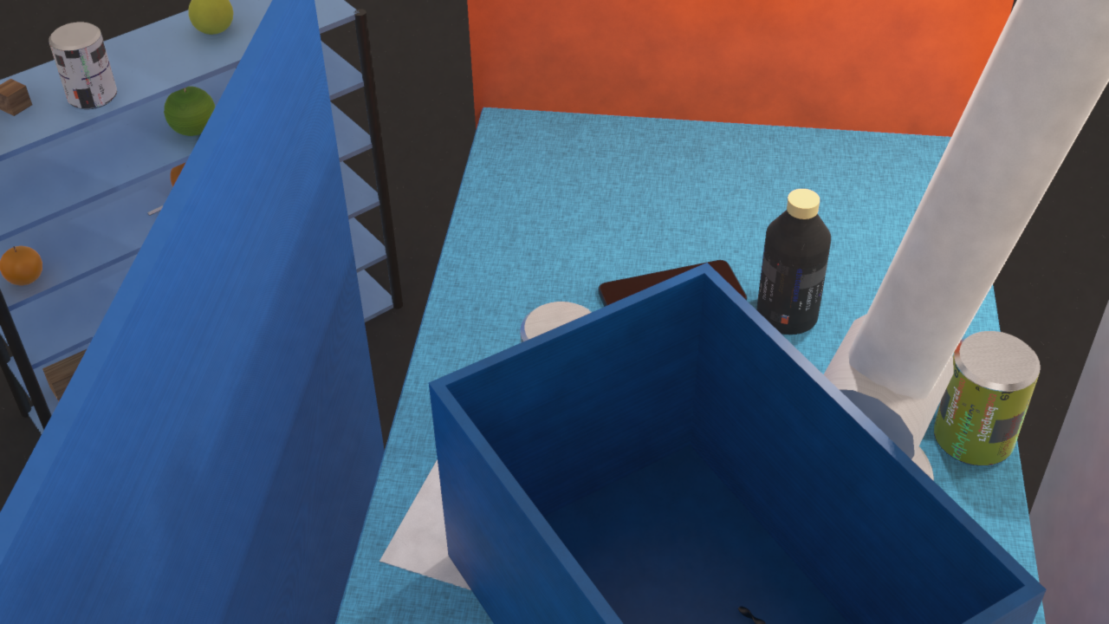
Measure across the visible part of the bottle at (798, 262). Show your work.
Actual size ~ 6.1 cm
Opposite edges: (763, 257), (826, 266)
Size in the image = sqrt((826 - 763)**2 + (266 - 257)**2) = 64 px
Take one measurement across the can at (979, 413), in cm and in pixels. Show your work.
Actual size ~ 12.5 cm
Opposite edges: (963, 462), (1006, 334)
Size in the image = sqrt((1006 - 963)**2 + (462 - 334)**2) = 135 px
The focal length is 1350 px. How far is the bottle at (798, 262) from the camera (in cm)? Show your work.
Depth = focal length * actual size / size in the image = 1350 * 6.1 / 64 = 128.7 cm
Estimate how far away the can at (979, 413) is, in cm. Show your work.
Depth = focal length * actual size / size in the image = 1350 * 12.5 / 135 = 125.0 cm
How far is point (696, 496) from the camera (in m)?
1.221
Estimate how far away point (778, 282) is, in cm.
133.3
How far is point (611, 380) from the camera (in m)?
1.136
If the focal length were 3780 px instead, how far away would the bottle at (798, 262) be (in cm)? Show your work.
Depth = focal length * actual size / size in the image = 3780 * 6.1 / 64 = 360.3 cm
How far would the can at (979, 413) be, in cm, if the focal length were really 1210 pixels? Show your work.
Depth = focal length * actual size / size in the image = 1210 * 12.5 / 135 = 112.0 cm
